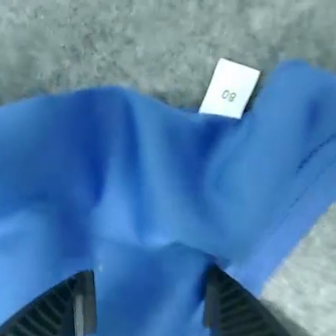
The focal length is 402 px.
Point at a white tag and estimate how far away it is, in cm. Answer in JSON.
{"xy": [228, 89], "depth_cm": 12.7}
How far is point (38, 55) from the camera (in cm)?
12.3
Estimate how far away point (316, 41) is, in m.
0.121
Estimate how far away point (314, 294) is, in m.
0.156
